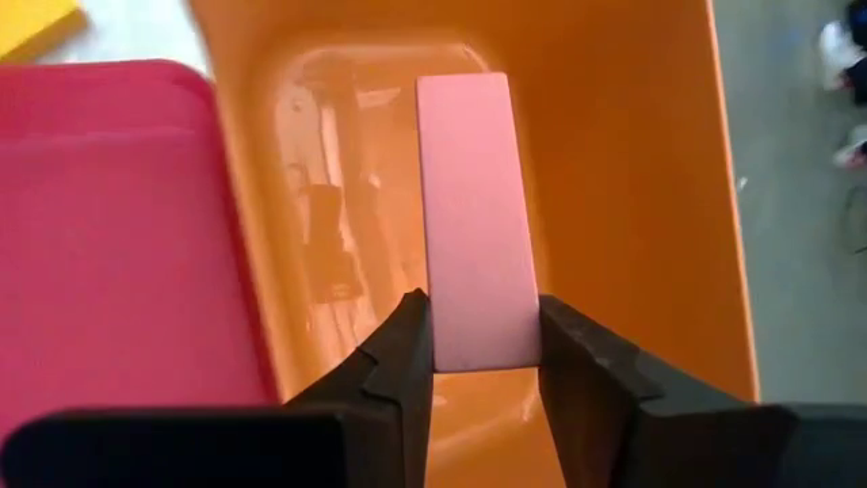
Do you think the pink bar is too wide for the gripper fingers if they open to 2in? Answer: No
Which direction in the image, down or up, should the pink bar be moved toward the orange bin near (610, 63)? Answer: Up
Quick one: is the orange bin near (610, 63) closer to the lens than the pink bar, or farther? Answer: Farther
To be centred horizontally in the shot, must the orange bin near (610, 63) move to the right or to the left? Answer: Left
